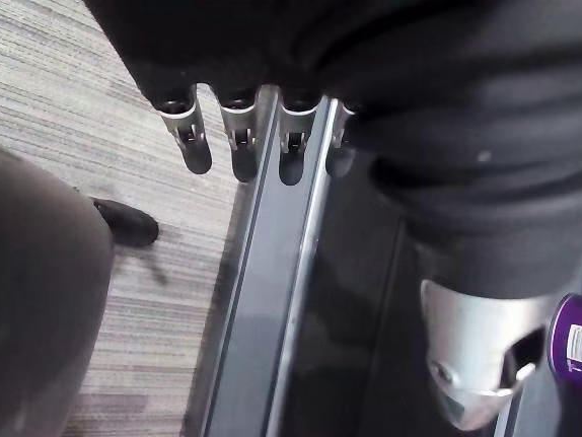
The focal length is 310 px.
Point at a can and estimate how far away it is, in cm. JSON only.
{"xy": [570, 346], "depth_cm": 21.6}
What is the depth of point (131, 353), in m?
0.55
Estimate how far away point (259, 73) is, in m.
0.08
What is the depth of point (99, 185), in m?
0.52
